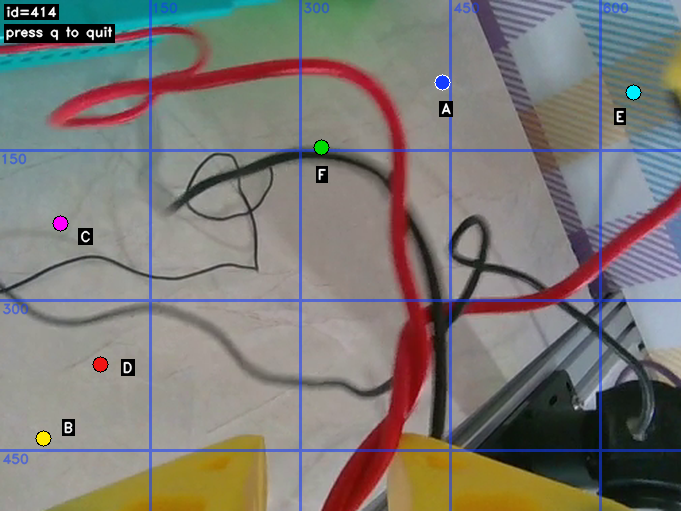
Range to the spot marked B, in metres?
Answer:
Approx. 0.239 m
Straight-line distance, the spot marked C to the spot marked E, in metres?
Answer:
Approx. 0.623 m
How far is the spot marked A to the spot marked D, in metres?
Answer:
Approx. 0.432 m
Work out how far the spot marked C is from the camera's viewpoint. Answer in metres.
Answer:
Approx. 0.270 m
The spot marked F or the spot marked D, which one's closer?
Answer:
The spot marked D
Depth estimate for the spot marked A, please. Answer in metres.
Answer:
Approx. 0.548 m
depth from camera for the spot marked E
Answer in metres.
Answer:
Approx. 0.622 m
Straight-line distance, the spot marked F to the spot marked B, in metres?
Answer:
Approx. 0.270 m
